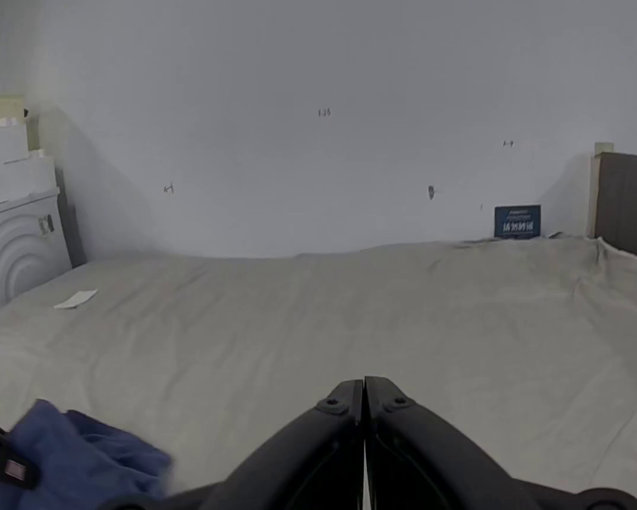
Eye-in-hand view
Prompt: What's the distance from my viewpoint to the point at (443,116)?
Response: roughly 0.954 m

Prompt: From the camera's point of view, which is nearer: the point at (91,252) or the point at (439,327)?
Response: the point at (439,327)

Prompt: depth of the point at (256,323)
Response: roughly 0.690 m

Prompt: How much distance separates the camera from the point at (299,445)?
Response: roughly 0.070 m

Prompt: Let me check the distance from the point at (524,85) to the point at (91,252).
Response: roughly 1.959 m

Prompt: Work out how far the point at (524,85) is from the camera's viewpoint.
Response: roughly 0.855 m

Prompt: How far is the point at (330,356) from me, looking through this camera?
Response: roughly 0.552 m

